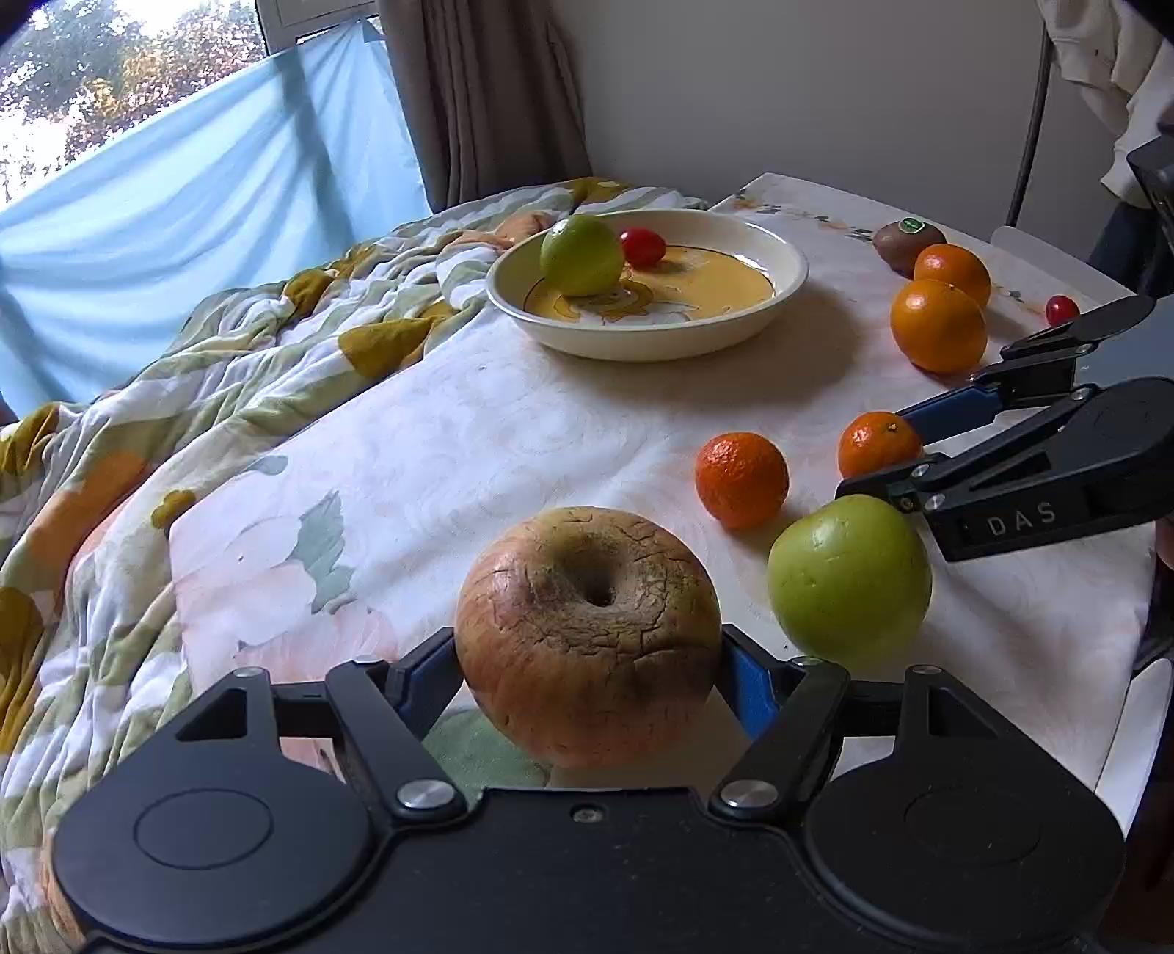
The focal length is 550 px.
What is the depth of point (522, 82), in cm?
109.7
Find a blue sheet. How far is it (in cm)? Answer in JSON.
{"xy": [183, 191], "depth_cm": 86.1}
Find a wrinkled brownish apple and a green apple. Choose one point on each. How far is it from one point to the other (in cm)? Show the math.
Wrinkled brownish apple: at (591, 635), depth ≈ 11.1 cm
Green apple: at (847, 579), depth ≈ 13.0 cm
Difference across the image ≈ 6.7 cm
Depth difference = 13.0 - 11.1 = 1.9 cm
Distance = √(difference across the image² + depth difference²) = √(6.7² + 1.9²) = 7.0 cm
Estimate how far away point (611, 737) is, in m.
0.11
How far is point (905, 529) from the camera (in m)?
0.13
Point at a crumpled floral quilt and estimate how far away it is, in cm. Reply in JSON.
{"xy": [147, 410], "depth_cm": 58.0}
